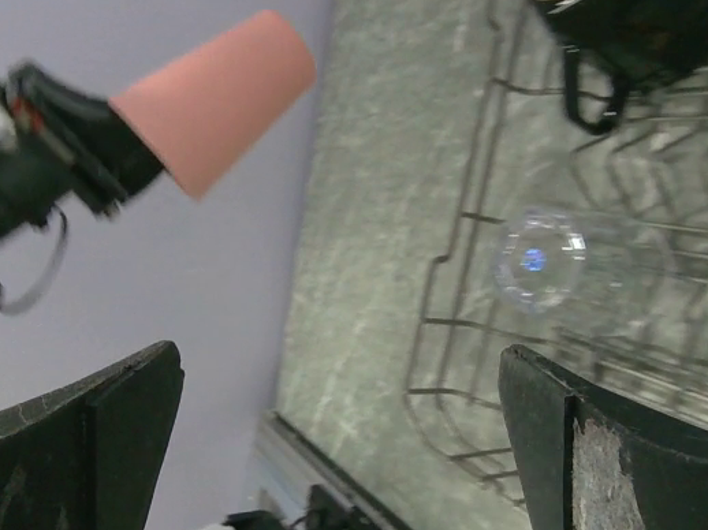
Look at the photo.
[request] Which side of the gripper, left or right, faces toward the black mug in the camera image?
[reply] right
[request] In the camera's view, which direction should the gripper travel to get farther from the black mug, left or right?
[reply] left
